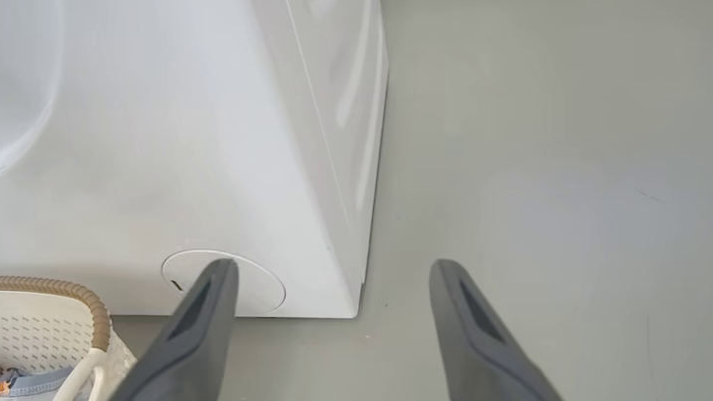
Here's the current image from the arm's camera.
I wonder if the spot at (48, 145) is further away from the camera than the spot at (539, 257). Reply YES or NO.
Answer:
NO
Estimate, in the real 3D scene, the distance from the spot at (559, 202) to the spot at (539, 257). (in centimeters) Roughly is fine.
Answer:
Looks like 7cm.
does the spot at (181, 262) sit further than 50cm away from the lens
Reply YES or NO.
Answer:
NO
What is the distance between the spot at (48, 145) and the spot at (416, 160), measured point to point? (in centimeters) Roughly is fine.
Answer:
Just about 37cm.
